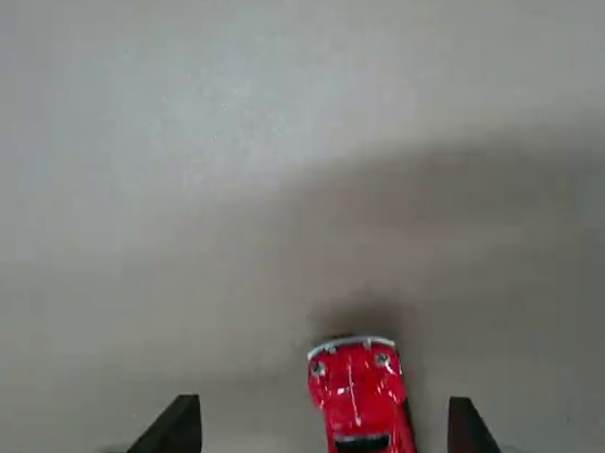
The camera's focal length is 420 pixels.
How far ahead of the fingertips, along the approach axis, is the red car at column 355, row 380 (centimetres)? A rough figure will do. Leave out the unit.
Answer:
4
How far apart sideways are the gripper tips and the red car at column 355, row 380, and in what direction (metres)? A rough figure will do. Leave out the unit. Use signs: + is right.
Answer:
0.01
